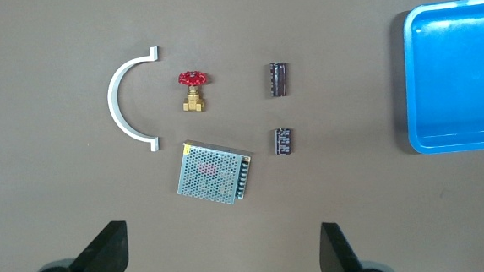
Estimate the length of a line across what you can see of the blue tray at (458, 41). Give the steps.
Physical span ≈ 26.1 cm
Edge pixels: (458, 1), (458, 150)
Span in pixels = 150 - 1 = 149 px
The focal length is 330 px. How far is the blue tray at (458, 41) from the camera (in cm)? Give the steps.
Depth = focal length * physical span / span in pixels = 330 * 26.1 / 149 = 57.8 cm
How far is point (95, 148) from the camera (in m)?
0.661
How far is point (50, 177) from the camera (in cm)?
67.6
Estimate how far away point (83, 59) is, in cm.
63.6
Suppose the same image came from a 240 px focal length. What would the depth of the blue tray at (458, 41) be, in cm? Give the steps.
Depth = focal length * physical span / span in pixels = 240 * 26.1 / 149 = 42.0 cm
